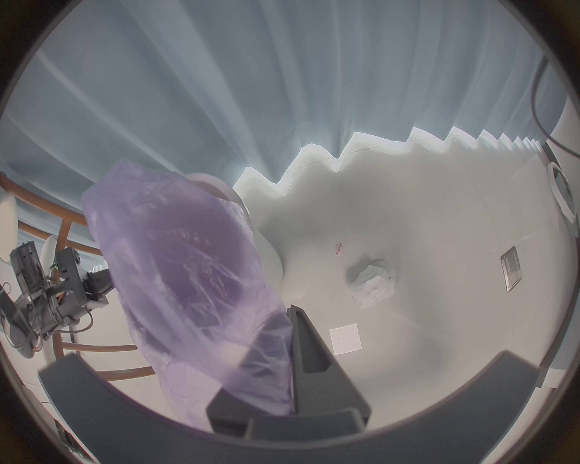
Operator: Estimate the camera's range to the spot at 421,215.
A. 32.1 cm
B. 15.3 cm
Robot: A
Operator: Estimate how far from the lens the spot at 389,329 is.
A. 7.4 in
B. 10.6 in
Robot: B
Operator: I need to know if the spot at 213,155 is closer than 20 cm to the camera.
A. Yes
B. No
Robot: B
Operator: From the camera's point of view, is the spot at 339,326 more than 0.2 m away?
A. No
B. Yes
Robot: B
